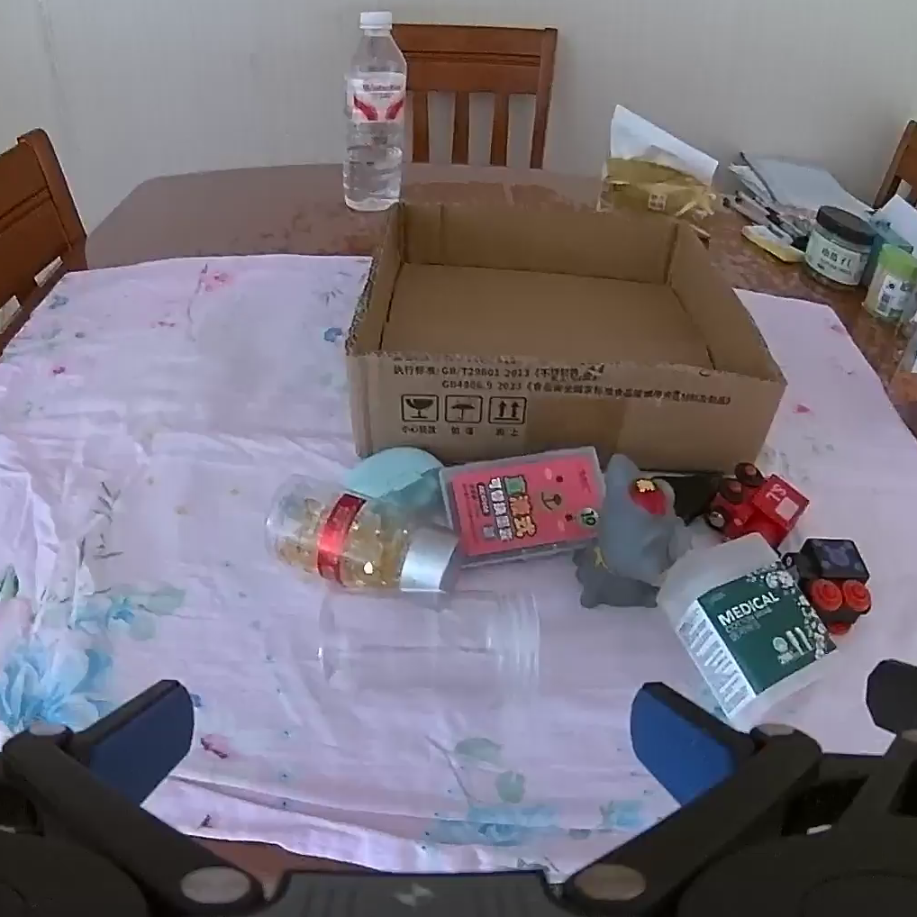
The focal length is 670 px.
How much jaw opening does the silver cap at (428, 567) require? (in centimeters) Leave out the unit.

2.5

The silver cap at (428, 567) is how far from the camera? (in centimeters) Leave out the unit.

30.1

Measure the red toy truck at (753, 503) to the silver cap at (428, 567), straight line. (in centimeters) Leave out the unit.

19.1

